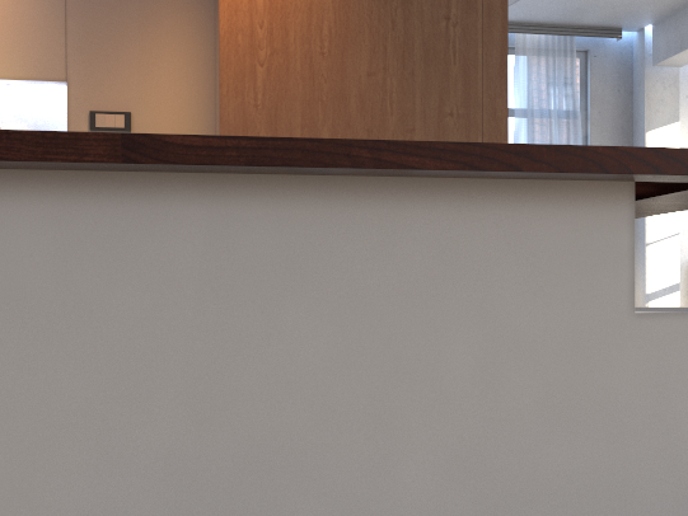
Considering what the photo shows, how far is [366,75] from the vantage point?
4.19m

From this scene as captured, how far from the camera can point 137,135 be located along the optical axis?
1.87 meters

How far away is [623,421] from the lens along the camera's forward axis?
6.89 ft

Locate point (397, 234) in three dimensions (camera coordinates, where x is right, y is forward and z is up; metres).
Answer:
(0.10, 2.05, 0.04)

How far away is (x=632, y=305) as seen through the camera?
211cm

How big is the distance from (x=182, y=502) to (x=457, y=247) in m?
0.67

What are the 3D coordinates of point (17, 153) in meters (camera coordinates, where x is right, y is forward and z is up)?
(-0.51, 1.85, 0.16)

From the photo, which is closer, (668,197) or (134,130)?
(668,197)

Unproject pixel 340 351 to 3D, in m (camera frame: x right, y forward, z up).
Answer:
(-0.01, 2.03, -0.17)

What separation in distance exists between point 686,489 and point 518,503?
34cm

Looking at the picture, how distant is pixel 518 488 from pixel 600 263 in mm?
452

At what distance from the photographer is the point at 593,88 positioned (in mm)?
14058

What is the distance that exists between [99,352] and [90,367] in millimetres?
30

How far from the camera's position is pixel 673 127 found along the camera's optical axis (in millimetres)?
13797

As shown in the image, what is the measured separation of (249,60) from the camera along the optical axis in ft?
13.6

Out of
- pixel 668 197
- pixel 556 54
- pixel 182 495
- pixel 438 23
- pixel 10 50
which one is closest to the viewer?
pixel 182 495

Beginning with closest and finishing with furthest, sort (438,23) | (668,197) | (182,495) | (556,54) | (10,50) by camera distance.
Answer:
(182,495)
(668,197)
(438,23)
(10,50)
(556,54)

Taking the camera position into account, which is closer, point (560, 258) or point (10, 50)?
point (560, 258)

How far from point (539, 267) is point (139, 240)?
725 millimetres

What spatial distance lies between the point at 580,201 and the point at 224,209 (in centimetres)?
66

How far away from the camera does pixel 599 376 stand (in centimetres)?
210

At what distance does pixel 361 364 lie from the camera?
6.68ft
